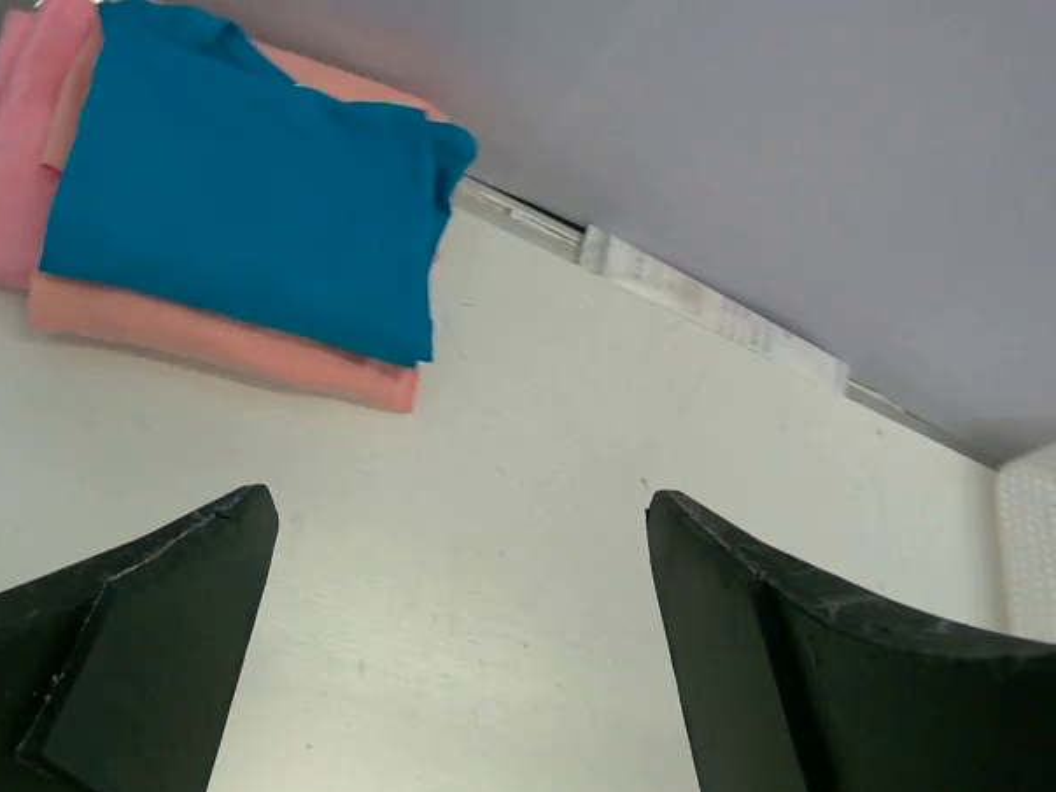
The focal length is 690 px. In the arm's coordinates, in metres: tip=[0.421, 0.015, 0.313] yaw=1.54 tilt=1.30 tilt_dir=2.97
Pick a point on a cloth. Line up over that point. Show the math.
Cloth: pixel (345, 184)
Where the gripper would land: (256, 627)
Offset right in the image ≈ 0.012 m
Offset up in the image ≈ 0.264 m
Image right, in the arm's axes = (cos(yaw), sin(yaw)) = (cos(1.54), sin(1.54)) = (0.031, 1.000)
Image up, in the arm's axes = (-sin(yaw), cos(yaw)) = (-1.000, 0.031)
Move = offset right · image right + offset up · image up = 0.012 · (0.031, 1.000) + 0.264 · (-1.000, 0.031) = (-0.264, 0.020) m
New position = tip + move = (0.421, 0.015) + (-0.264, 0.020) = (0.157, 0.035) m
Length of the move = √((-0.264)² + 0.020²) = 0.265 m
Already lined up (within 0.02 m)? 0.265 ≥ 0.02, so no
